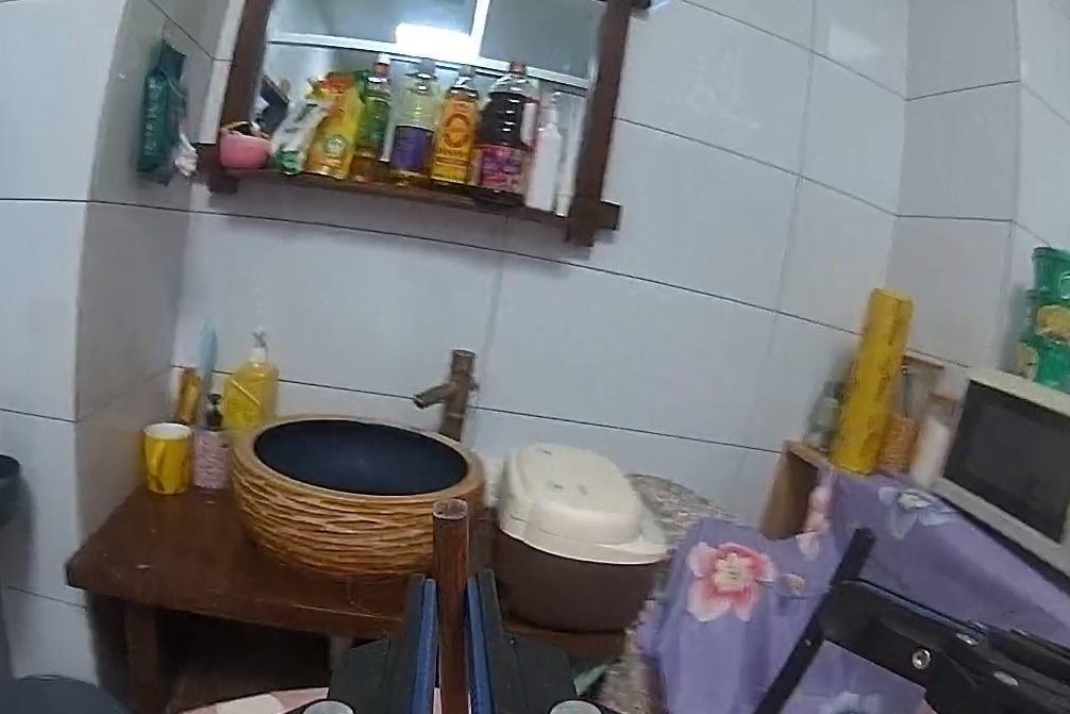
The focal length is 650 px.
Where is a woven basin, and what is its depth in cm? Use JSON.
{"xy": [340, 497], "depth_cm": 80.3}
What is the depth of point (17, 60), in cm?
64.1
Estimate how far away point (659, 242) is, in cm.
117.6
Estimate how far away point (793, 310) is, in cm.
122.9
